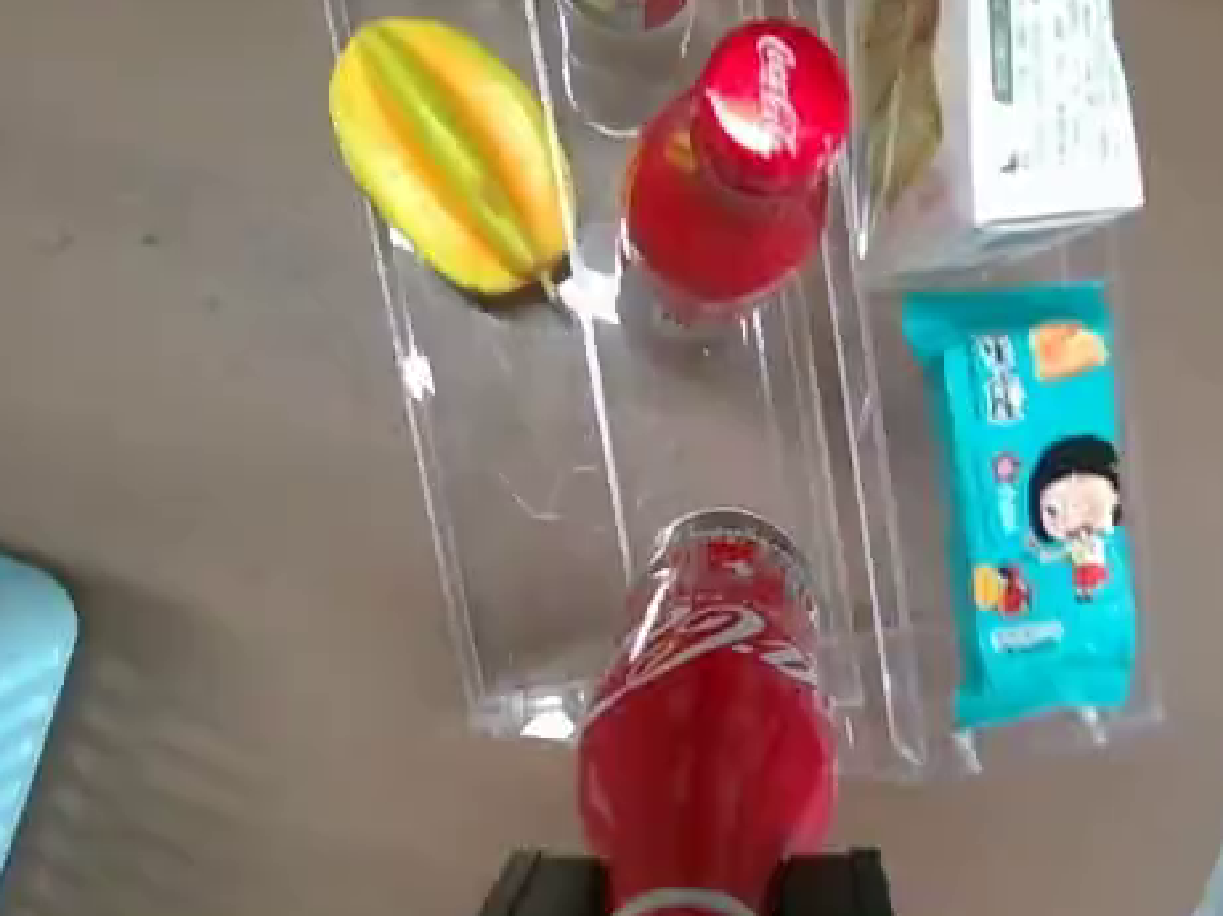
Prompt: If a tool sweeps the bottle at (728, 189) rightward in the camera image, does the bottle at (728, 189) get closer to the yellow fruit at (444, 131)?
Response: no

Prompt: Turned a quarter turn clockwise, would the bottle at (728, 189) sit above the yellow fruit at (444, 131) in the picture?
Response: no

